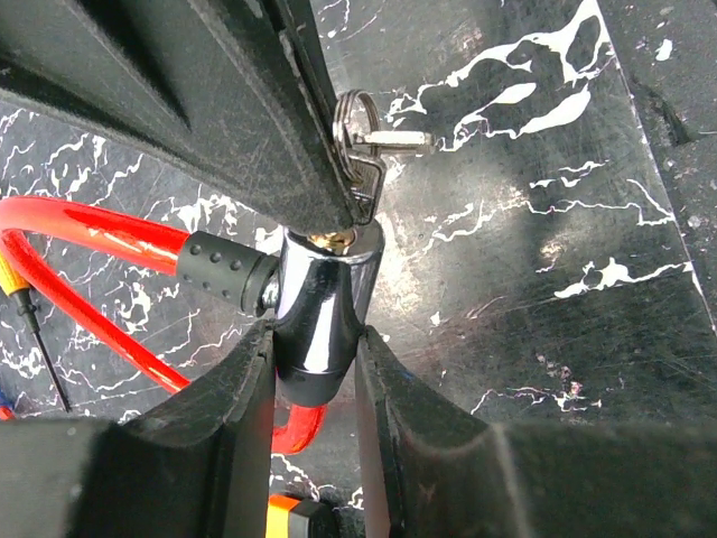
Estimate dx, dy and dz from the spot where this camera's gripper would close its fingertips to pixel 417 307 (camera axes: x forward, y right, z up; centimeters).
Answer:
(7.9, 4.0, 0.1)

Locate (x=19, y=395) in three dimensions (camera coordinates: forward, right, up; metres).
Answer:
(0.483, -0.359, -0.133)

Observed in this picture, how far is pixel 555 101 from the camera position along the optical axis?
0.617 ft

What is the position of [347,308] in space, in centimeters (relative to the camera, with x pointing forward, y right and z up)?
(11.9, -0.3, -1.0)

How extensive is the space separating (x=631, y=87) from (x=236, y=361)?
0.541 feet

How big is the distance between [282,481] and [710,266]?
239 millimetres

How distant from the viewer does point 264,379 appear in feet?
0.333

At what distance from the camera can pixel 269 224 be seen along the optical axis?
271 millimetres

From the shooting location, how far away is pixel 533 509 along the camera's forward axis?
32mm

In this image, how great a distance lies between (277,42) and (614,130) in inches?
5.71

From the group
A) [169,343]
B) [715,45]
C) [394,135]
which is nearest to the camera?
[394,135]

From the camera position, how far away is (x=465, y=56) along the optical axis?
204mm

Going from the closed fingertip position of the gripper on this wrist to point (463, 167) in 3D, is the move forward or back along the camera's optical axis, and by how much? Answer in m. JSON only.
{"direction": "forward", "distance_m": 0.061}

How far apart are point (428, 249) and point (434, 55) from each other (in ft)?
0.274

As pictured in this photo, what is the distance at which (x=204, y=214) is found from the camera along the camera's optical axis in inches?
11.74

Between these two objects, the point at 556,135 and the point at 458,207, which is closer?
the point at 556,135

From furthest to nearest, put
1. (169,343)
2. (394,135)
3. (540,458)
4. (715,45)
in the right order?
(169,343)
(715,45)
(394,135)
(540,458)

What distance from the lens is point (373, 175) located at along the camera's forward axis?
10.1cm

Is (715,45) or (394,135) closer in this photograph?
(394,135)

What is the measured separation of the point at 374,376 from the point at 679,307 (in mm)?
133

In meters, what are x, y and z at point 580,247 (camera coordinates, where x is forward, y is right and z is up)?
(0.189, 0.084, 0.008)

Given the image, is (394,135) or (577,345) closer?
(394,135)

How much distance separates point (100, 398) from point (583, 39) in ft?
1.359

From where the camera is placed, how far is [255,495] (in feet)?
0.288

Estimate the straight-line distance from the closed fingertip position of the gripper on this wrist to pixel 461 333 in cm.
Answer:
9.1

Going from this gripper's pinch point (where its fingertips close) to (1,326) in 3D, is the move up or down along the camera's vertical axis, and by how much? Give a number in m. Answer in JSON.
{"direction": "down", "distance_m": 0.043}

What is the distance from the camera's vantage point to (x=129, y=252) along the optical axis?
134 millimetres
